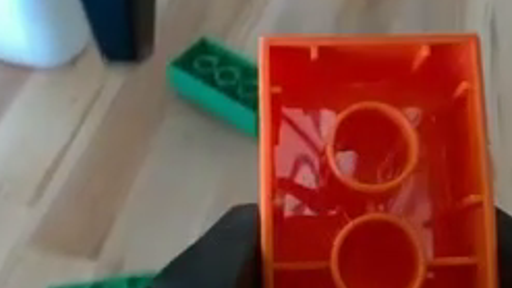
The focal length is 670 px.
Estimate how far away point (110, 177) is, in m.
0.358
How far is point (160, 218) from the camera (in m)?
0.342
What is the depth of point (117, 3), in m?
0.094
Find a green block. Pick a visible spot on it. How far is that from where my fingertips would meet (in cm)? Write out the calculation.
Where the fingertips would meet: at (369, 243), depth ≈ 11.0 cm
Green block: at (212, 75), depth ≈ 38.1 cm
Forward = object depth − fingertip depth = 38.1 − 11.0 = 27.1 cm
Right of the fingertips ≈ -6.4 cm
Down from the fingertips ≈ -4.8 cm
Total distance = √(forward² + right² + down²) = √(27.1² + (-6.4)² + (-4.8)²) = 28.3 cm
